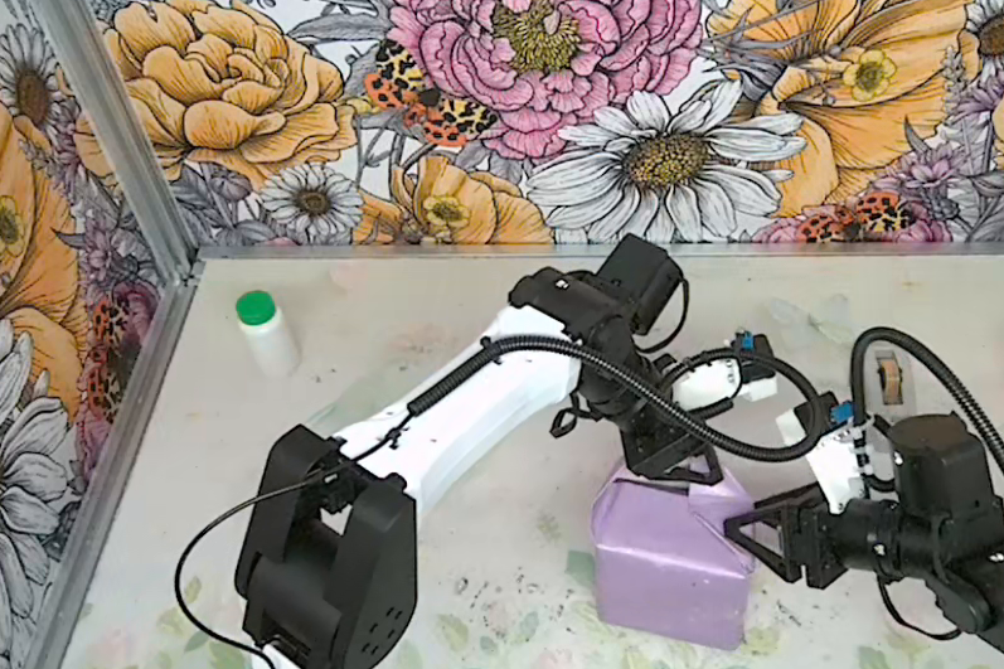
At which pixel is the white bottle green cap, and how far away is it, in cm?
(263, 326), 105.7 cm
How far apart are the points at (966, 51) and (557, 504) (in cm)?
67.8
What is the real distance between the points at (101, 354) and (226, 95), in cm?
33.2
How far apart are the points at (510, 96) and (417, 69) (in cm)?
10.9
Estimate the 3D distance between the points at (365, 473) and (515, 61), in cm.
66.4
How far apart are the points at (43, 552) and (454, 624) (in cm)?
43.8
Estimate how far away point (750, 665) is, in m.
0.895
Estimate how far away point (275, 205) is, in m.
1.241
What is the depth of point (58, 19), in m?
0.990
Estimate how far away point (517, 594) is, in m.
0.941
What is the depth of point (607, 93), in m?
1.108
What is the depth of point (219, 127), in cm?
114.3
